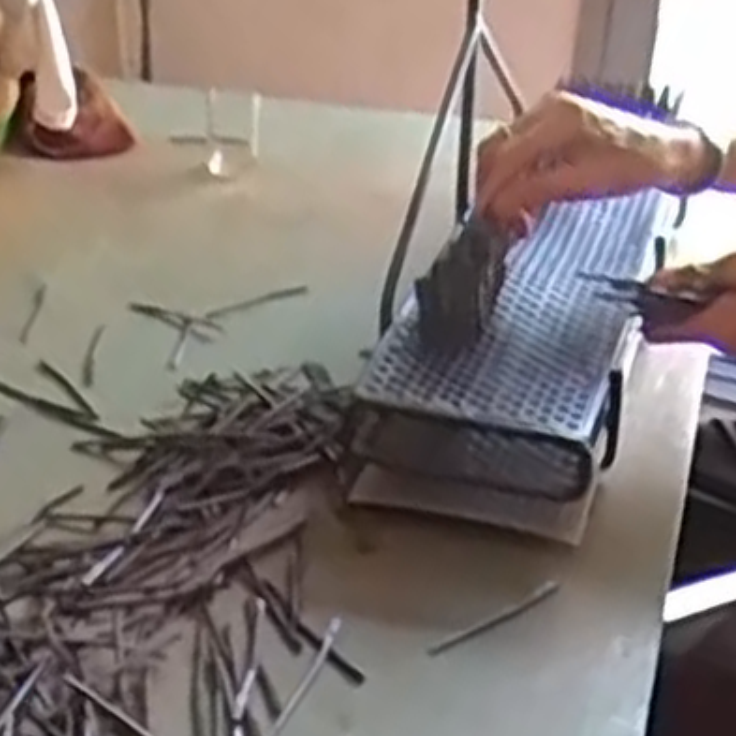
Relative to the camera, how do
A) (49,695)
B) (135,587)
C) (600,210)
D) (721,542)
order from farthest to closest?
1. (721,542)
2. (600,210)
3. (135,587)
4. (49,695)

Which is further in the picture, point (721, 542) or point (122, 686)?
point (721, 542)

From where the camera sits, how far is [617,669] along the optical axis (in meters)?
0.721

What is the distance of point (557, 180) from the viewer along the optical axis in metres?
0.930

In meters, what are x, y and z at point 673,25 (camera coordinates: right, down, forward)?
(0.335, -0.375, 1.523)

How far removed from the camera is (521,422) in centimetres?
78.9

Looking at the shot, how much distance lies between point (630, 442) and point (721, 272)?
146 mm

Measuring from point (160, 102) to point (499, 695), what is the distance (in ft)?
3.000

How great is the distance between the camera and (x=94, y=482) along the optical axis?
33.85 inches

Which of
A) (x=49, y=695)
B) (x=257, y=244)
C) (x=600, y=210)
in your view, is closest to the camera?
(x=49, y=695)

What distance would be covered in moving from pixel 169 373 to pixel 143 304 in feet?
0.406

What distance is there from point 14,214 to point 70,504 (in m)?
0.529

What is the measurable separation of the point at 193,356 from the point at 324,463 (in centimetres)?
19.5

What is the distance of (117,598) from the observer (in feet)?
2.431

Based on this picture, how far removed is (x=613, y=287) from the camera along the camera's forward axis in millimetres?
873

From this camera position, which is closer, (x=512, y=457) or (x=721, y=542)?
(x=512, y=457)

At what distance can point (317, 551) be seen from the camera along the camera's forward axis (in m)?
0.805

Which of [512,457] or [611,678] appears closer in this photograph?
[611,678]

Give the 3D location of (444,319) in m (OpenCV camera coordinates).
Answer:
(0.050, -0.031, 0.882)

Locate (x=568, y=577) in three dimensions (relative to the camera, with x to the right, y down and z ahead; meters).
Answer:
(0.119, 0.125, 0.784)

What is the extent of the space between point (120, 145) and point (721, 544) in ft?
2.429

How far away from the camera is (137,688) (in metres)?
0.678

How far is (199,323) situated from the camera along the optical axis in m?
1.066
